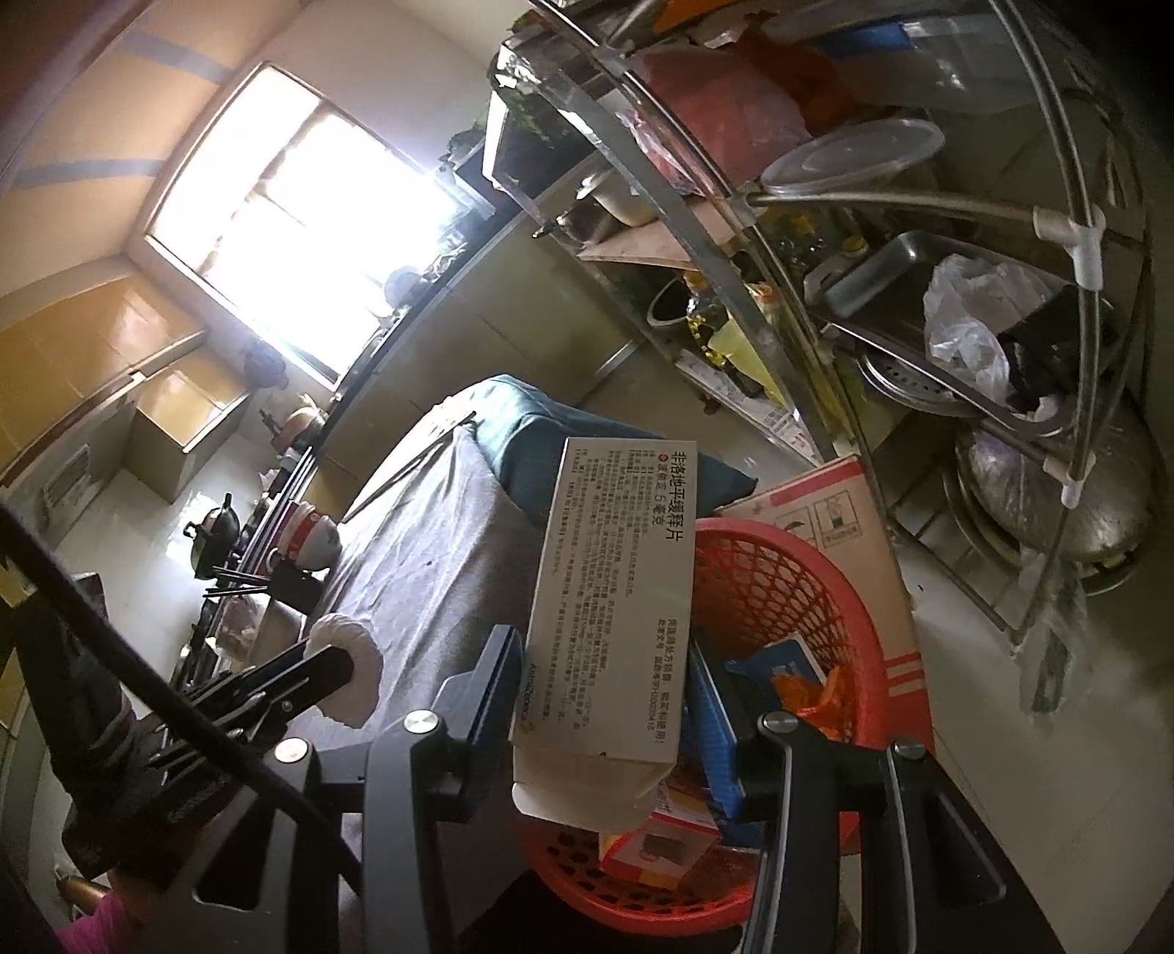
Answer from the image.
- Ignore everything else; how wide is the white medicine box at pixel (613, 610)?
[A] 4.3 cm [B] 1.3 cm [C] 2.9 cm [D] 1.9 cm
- A
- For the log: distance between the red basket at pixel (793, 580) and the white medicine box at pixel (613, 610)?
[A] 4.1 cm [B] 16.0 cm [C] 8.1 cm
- B
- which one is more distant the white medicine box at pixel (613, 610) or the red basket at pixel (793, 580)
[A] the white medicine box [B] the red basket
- B
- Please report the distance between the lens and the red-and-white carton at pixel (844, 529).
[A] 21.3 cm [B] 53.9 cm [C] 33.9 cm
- C
